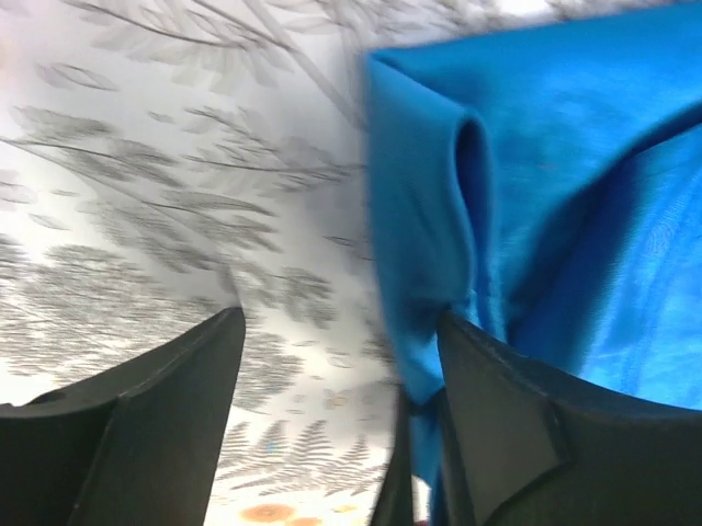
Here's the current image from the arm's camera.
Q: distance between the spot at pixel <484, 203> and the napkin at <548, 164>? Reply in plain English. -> 2.1 centimeters
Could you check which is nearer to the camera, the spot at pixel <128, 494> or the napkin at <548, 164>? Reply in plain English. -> Looks like the spot at pixel <128, 494>.
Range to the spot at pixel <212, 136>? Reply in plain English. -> It's 10.4 centimeters away.
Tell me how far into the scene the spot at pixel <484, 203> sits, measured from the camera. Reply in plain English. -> That's 11.9 centimeters.
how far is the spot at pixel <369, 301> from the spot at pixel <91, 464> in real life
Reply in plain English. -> My estimate is 10.3 centimeters.
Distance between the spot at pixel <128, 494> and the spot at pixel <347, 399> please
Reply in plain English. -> That's roughly 13.5 centimeters.
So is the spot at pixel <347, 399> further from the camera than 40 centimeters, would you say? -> no
